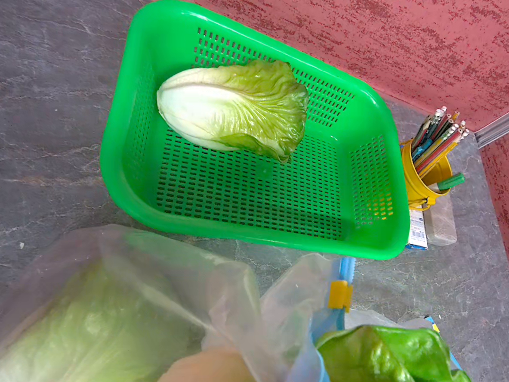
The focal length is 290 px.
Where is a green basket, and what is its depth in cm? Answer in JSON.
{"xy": [325, 202], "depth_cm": 47.3}
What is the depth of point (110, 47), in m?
0.387
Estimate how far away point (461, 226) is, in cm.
63.9
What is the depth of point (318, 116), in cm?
48.9
